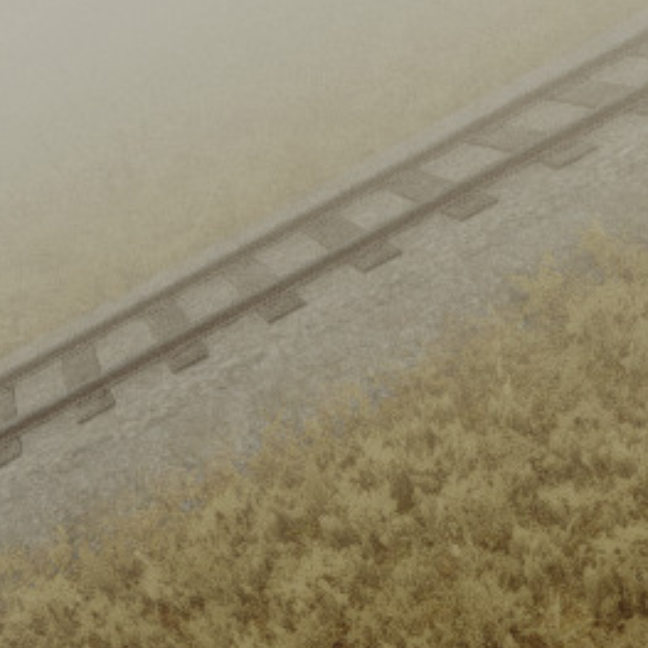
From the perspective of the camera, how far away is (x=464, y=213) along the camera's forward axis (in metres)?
9.73

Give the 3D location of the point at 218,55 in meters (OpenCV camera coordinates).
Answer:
(-3.47, -7.93, 26.41)

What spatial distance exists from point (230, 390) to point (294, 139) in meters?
8.68

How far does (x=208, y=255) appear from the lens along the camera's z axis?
12.3 m

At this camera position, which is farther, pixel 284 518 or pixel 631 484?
pixel 284 518

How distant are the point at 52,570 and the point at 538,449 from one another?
15.0 ft

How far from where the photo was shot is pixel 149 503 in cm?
750

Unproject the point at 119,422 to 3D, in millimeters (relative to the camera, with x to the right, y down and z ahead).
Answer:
(-2278, 1091, 8519)

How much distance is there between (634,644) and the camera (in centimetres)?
442

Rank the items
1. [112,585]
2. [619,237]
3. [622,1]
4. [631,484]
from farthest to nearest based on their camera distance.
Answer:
[622,1]
[619,237]
[112,585]
[631,484]

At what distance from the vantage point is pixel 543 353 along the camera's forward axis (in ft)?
26.3

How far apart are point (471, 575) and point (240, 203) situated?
9.05m

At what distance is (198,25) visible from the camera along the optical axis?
33.1 m

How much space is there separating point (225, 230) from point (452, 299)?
17.0 ft

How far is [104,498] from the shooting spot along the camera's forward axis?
25.0ft

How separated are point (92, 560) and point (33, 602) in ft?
2.16

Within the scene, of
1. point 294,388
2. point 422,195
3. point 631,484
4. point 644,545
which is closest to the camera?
point 644,545

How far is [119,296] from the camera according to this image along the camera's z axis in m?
12.4

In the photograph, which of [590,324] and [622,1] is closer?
[590,324]

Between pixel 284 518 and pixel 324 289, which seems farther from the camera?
pixel 324 289

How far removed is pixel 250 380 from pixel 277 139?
334 inches
